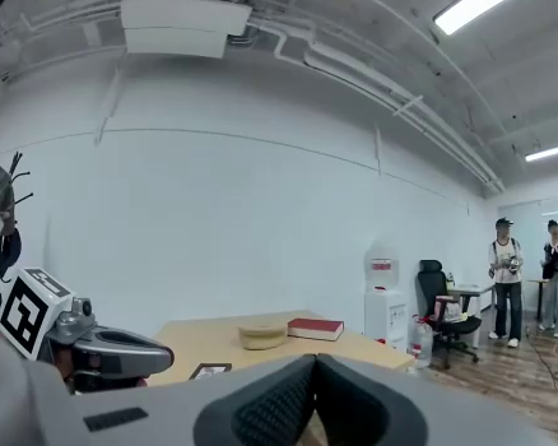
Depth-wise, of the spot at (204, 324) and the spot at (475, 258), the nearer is the spot at (204, 324).
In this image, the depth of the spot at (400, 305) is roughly 1.36 meters.
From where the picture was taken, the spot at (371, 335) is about 1.44 meters away.
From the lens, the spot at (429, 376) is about 1.09 meters away.
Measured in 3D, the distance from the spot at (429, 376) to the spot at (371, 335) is 0.76 meters.
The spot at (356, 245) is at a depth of 1.70 meters.
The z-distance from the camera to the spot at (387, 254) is 1.50 meters.
